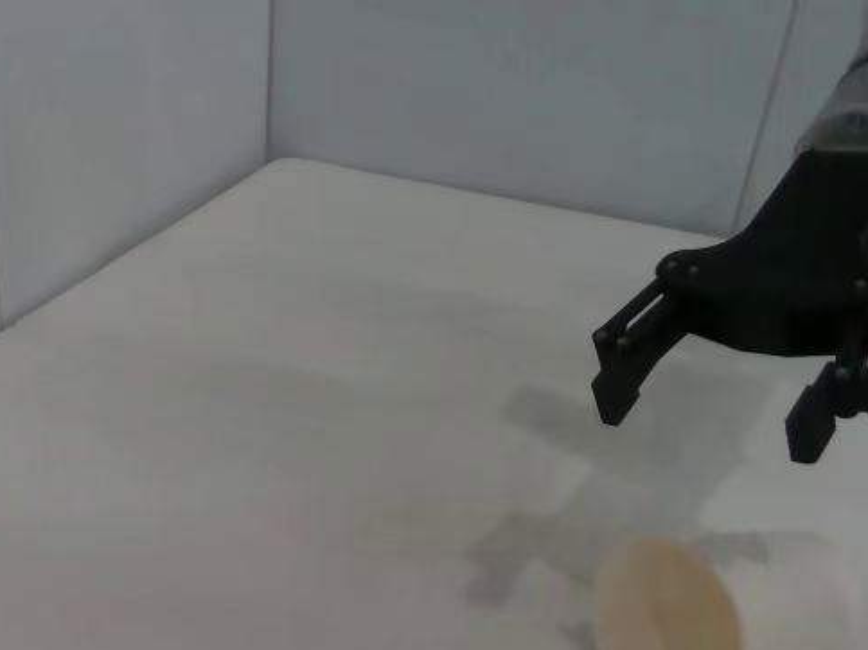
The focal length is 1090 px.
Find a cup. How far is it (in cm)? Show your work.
Position in the image: (714, 629)
Edges: (594, 640), (858, 622)
Size in the image = sqrt((858 - 594)^2 + (640 - 622)^2) = 265 px
Physical size: about 10.1 cm
Distance = focal length * physical size / size in the image = 1090 * 10.1 / 265 = 41.5 cm
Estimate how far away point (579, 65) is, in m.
0.87
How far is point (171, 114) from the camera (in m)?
0.79
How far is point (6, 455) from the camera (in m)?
0.54
